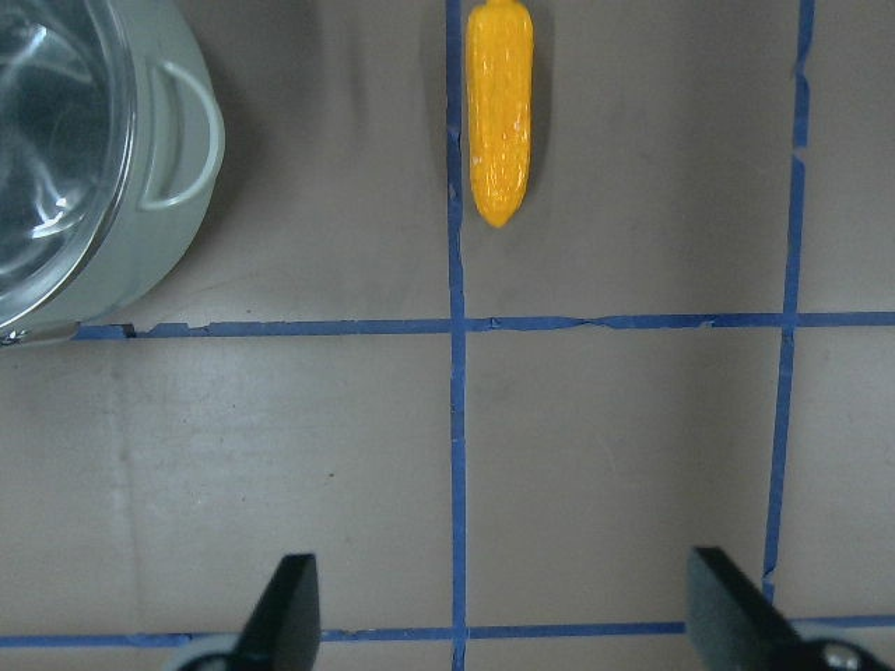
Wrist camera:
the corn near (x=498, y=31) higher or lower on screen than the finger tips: higher
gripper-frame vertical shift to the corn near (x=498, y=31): up: 22.3 cm
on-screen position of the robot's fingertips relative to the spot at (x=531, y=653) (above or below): above
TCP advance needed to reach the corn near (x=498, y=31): 25.8 cm
